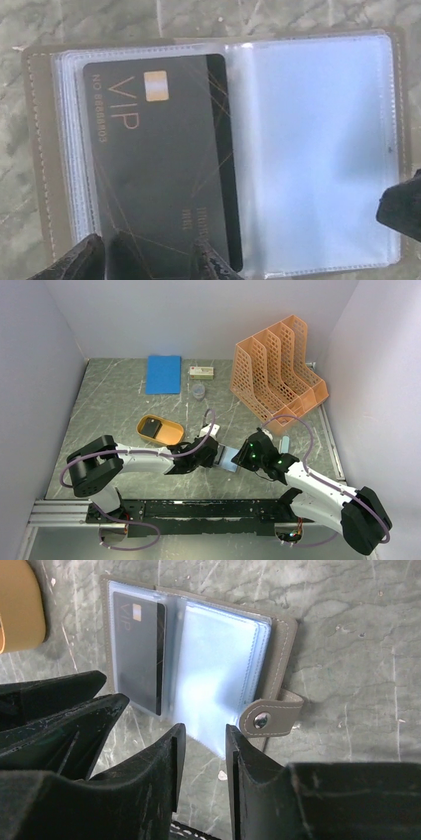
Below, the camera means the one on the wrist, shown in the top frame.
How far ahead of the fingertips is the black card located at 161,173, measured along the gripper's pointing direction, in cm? About 2.9 centimetres
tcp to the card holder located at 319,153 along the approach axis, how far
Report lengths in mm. About 45 millimetres
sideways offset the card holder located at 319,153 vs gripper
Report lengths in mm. Right 70 millimetres
